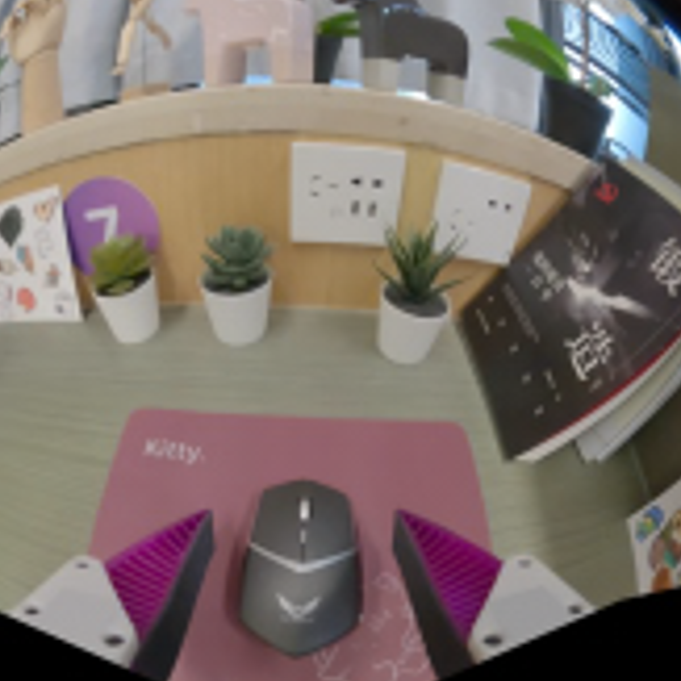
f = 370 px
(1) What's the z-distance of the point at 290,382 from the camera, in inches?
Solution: 12
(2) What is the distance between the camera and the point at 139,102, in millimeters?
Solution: 213
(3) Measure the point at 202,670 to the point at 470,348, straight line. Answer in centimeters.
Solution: 34
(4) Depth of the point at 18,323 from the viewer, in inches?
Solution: 12
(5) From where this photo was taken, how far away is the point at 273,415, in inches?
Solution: 10
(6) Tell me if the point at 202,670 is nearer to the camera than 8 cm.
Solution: No
